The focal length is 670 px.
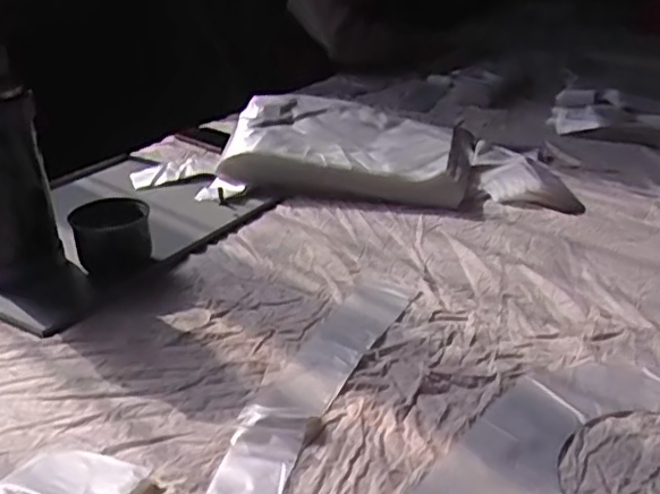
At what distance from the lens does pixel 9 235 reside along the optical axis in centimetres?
74.3

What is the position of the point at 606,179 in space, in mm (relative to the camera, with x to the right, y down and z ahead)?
(438, -107, 1060)

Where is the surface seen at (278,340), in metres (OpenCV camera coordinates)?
(-0.052, 0.094, 0.668)

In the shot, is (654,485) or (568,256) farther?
(568,256)

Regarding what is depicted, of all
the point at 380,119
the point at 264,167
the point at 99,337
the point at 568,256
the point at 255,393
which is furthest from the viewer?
the point at 380,119

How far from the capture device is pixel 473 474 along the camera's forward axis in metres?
0.513

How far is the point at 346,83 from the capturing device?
169.6 cm

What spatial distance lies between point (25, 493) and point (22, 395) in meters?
0.150

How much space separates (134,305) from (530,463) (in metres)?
0.440

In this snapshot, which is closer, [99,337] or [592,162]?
[99,337]

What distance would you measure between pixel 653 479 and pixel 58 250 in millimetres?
661

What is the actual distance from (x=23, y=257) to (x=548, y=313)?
0.582m

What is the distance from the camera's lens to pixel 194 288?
764 mm

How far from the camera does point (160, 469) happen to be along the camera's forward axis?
0.516m

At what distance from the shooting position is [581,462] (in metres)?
0.524

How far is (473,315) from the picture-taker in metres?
0.711

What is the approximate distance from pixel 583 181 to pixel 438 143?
240 millimetres

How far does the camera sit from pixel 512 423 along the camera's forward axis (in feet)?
1.839

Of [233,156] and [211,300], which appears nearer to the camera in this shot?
[211,300]

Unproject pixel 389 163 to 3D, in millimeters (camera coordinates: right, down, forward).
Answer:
(87, -121, 972)

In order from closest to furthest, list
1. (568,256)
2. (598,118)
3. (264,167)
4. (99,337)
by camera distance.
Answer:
(99,337), (568,256), (264,167), (598,118)

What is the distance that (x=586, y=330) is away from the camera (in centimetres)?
68.3

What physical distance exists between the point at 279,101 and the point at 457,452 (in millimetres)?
715
